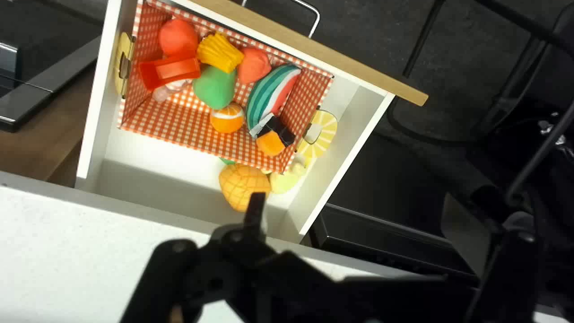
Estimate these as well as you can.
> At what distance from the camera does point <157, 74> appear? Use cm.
44.8 cm.
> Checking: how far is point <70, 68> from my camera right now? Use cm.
73.1 cm.
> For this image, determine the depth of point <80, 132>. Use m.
0.601 m.
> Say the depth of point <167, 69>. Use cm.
44.9 cm.
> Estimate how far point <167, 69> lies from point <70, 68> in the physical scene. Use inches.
17.0 in.
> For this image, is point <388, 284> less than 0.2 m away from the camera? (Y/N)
Y.
